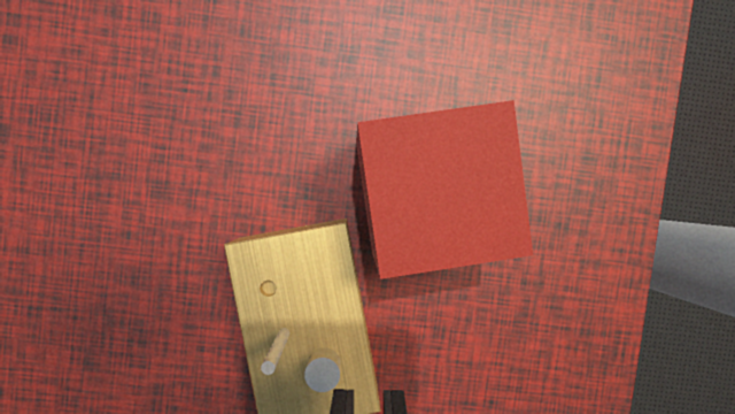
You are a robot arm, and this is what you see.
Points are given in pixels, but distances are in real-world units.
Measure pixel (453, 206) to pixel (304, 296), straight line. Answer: 6.6 centimeters.
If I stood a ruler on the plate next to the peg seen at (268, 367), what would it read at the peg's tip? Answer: 2.9 centimeters.
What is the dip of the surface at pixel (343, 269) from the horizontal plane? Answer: 0 degrees.
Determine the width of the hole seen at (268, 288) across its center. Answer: 0.6 centimeters.
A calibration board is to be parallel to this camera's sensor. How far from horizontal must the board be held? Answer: 4 degrees.
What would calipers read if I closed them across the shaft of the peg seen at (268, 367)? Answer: 0.4 centimeters.
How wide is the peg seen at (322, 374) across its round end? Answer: 1.3 centimeters.
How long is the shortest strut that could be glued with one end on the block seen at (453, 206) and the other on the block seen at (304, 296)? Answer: 0.8 centimeters.
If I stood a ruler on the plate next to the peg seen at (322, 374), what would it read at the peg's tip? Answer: 0.9 centimeters.
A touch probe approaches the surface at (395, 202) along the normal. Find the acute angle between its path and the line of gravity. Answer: 0 degrees.
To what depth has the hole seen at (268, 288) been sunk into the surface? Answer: 0.4 centimeters.
